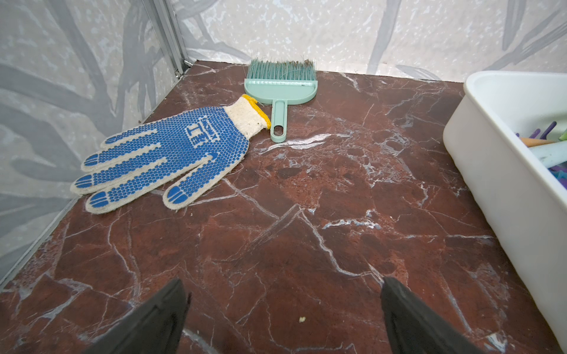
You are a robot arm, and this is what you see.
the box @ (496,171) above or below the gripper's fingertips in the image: Above
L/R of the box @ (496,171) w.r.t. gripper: Right
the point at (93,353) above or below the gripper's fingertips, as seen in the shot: Below
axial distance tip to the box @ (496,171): 9.3 centimeters
